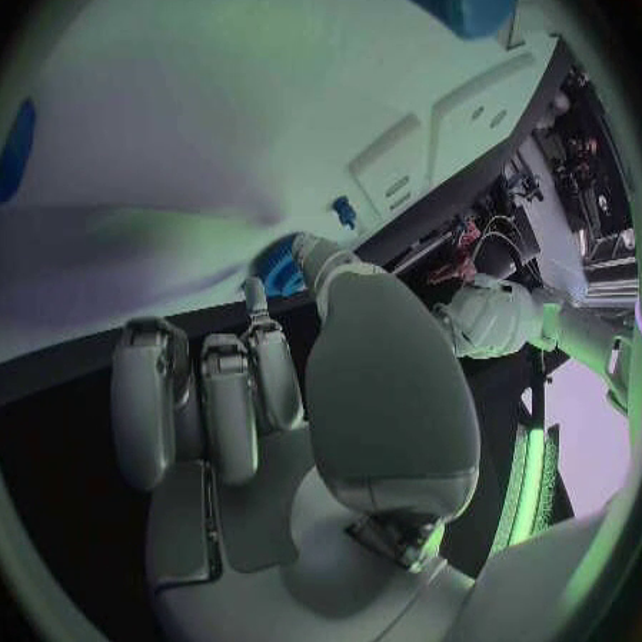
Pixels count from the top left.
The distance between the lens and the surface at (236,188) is 75 millimeters.
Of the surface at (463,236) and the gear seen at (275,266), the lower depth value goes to the gear seen at (275,266).
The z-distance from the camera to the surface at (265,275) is 153 millimeters.
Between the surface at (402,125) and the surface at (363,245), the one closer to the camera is the surface at (402,125).
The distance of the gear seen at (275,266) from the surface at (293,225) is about 30 millimeters.
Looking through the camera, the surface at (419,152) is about 113 millimeters away.
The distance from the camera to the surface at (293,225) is 139 millimeters.
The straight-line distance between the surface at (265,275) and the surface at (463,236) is 1587 millimeters.
